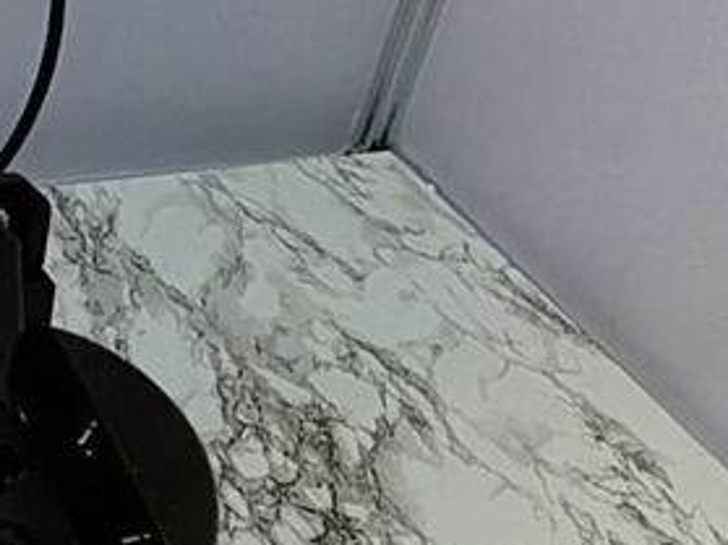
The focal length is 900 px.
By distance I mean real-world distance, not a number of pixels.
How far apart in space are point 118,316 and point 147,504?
19.57 inches

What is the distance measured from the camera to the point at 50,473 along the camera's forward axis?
12.2 centimetres

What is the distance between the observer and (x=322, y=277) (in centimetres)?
69.3

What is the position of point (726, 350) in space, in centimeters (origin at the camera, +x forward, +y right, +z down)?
(66.3, 28.2, 6.6)

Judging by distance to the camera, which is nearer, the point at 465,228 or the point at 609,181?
the point at 609,181

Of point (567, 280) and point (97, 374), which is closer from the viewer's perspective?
point (97, 374)

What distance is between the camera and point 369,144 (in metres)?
0.947

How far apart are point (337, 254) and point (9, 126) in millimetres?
289

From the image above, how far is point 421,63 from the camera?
0.886 metres

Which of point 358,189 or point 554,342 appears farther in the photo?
point 358,189

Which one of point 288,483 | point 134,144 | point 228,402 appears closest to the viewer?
point 288,483

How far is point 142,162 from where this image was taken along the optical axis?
80.1cm

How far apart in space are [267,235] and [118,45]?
201 mm

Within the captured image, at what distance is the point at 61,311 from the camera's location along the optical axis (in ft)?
1.866

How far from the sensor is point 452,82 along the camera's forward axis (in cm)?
85.7

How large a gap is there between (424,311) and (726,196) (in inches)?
9.82

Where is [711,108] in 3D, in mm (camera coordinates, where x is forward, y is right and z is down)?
(645, 266, -119)

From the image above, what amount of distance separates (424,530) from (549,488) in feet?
0.349

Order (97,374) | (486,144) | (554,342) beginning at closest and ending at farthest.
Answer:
(97,374)
(554,342)
(486,144)

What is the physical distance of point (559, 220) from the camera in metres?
0.777

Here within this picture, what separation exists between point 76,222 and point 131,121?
150 millimetres

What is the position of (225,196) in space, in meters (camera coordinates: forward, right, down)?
(0.738, -0.115, -0.062)

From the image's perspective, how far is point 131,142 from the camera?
0.778m
